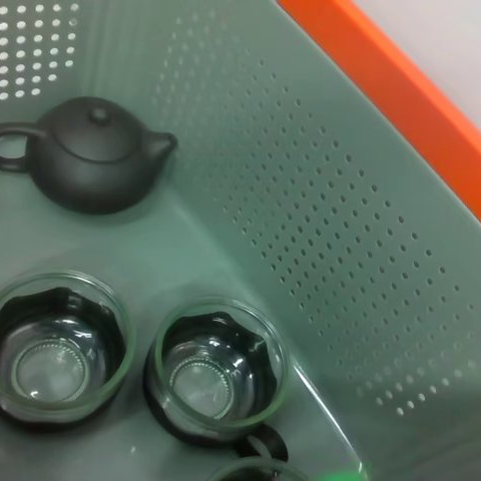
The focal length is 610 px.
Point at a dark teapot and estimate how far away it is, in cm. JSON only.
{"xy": [89, 166], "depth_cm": 36.8}
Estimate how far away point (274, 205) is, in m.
0.36
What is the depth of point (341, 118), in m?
0.30
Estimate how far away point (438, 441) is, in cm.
32.9
